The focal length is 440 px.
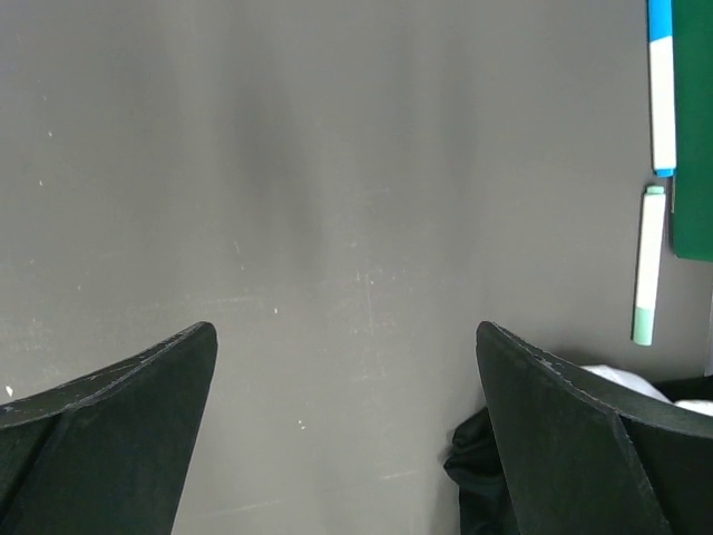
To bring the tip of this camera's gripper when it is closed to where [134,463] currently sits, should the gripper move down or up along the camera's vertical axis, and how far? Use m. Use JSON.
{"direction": "down", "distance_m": 0.021}

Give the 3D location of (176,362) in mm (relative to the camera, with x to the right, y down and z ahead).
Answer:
(-47, 24, 114)

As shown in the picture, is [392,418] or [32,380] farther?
[392,418]

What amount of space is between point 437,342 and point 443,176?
0.12 metres

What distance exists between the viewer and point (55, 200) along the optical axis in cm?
24.7

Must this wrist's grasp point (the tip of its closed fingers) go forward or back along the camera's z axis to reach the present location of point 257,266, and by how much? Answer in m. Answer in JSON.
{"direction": "forward", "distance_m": 0.130}

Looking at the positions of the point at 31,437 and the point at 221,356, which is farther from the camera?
the point at 221,356

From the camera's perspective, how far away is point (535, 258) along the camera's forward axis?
1.039 feet

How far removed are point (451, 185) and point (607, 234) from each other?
0.432ft

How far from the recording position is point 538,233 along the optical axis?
31.3 cm

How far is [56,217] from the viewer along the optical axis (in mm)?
250

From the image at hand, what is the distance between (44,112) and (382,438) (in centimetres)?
29.8

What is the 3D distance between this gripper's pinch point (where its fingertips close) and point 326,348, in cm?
15.5

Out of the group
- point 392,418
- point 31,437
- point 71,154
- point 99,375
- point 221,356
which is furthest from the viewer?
point 392,418

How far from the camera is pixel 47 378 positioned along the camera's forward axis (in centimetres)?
26.7

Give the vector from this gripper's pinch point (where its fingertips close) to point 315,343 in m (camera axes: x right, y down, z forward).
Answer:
(-0.024, 0.029, 0.149)

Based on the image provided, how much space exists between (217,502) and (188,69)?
28.7cm

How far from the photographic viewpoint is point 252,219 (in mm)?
272

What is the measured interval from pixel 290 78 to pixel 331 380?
0.650 feet

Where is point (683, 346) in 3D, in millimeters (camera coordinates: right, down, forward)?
(273, 63, 361)

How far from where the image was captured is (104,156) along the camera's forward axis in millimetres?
248

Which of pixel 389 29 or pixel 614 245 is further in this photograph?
pixel 614 245

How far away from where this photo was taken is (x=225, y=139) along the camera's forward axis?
259 mm

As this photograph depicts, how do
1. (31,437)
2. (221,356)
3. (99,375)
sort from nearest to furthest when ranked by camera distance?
(31,437) → (99,375) → (221,356)

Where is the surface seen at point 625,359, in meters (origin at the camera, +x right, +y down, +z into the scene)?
(0.219, 0.072, 0.352)

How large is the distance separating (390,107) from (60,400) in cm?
24.4

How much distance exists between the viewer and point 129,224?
10.16 inches
